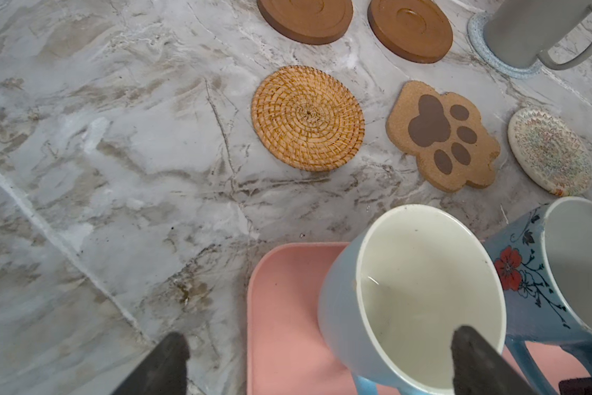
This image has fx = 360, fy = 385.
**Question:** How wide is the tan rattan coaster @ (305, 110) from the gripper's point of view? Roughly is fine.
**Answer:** 4 inches.

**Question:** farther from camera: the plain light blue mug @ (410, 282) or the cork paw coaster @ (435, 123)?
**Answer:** The cork paw coaster.

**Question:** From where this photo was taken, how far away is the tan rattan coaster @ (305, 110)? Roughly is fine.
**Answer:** 13 inches.

